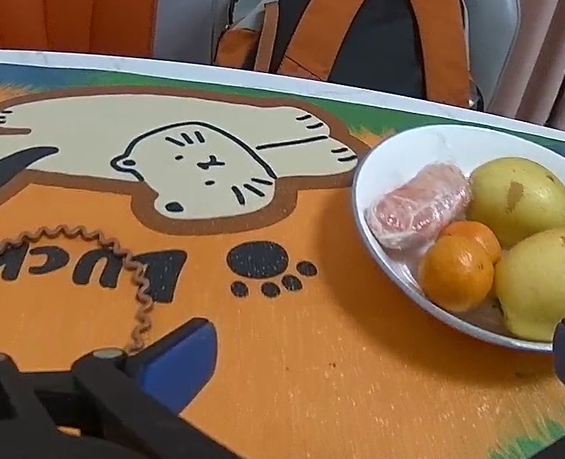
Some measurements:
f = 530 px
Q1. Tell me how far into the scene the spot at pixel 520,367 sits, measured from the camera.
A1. Around 27.2 centimetres.

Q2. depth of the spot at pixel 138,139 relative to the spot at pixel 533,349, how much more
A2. Around 16.4 centimetres.

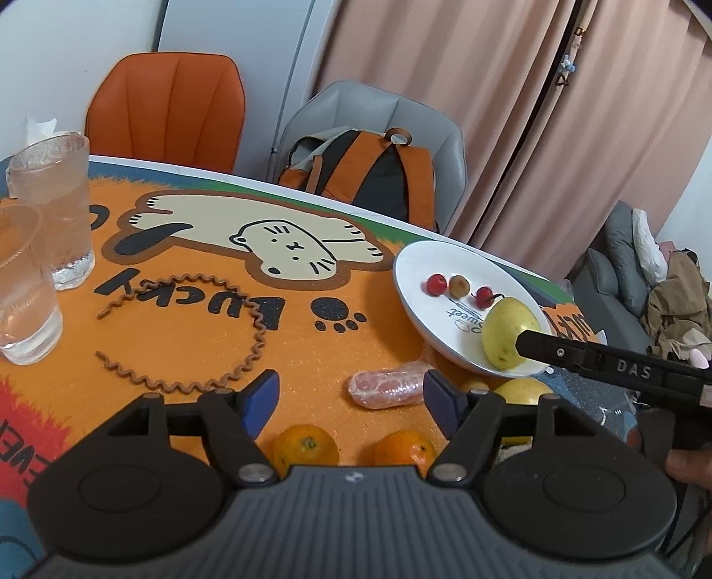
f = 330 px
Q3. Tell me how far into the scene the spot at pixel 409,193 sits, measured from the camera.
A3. Around 70.2 centimetres.

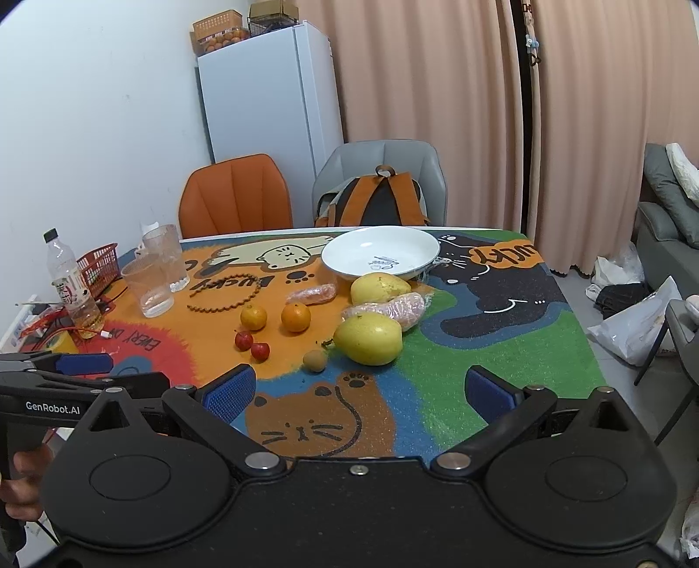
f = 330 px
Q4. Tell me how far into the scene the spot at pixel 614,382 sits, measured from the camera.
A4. Around 104.0 centimetres.

